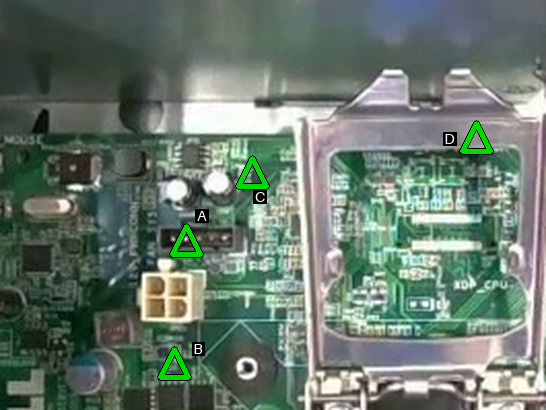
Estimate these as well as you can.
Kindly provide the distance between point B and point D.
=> 8.0 cm
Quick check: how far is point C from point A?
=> 2.0 cm
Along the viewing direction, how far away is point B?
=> 17.7 cm
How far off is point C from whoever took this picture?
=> 17.9 cm
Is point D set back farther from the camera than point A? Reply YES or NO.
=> NO
